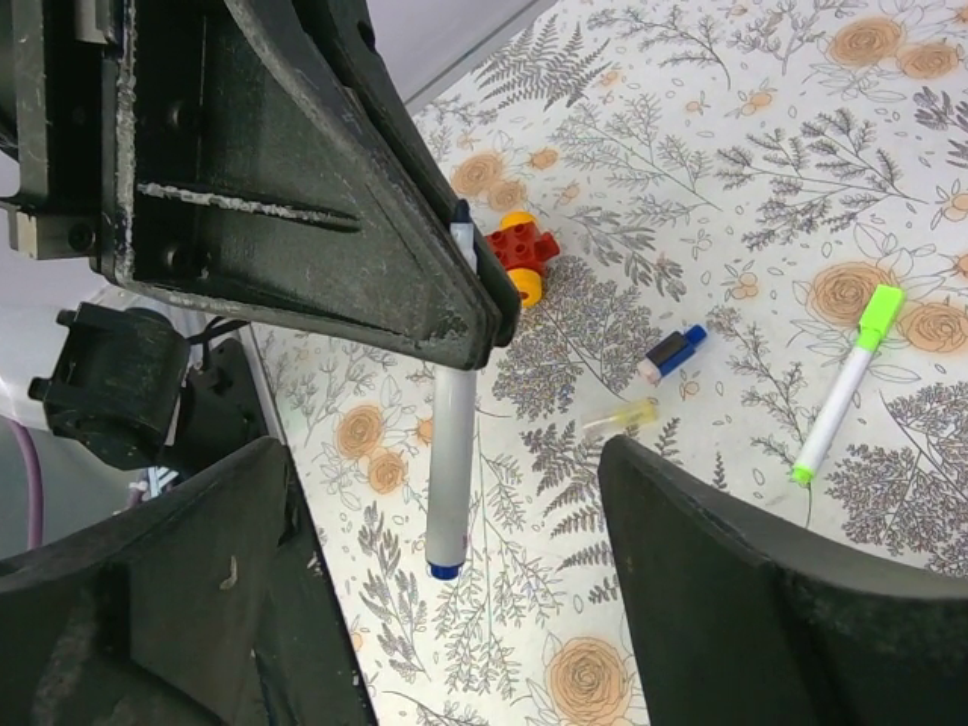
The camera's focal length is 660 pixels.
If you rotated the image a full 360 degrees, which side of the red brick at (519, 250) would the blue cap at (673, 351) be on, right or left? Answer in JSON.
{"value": "right"}

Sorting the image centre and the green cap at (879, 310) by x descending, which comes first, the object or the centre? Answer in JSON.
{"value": "the object"}

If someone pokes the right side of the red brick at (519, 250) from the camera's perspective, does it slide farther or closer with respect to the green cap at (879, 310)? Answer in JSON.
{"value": "farther"}

